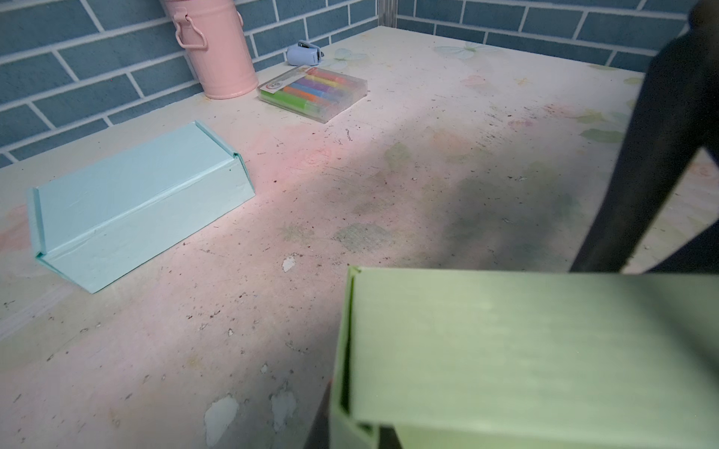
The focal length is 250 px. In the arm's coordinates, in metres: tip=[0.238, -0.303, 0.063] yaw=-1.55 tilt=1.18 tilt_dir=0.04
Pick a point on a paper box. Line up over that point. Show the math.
Paper box: pixel (108, 216)
Where the gripper would land: (353, 419)
Error right in the picture: about -0.182 m
Error up in the picture: about 0.120 m
Picture right, in the arm's axes = (cos(yaw), sin(yaw)) = (cos(-1.55), sin(-1.55)) = (0.021, -1.000)
Picture up, in the arm's axes = (-sin(yaw), cos(yaw)) = (1.000, 0.021)
Move = error right * picture right + error up * picture up = -0.182 * (0.021, -1.000) + 0.120 * (1.000, 0.021) = (0.116, 0.185) m
New position = tip + move = (0.238, -0.303) + (0.116, 0.185) = (0.354, -0.118) m
Length of the move = sqrt(0.116^2 + 0.185^2) = 0.218 m
Lined up before moving (within 0.02 m)? 0.218 >= 0.02, so no
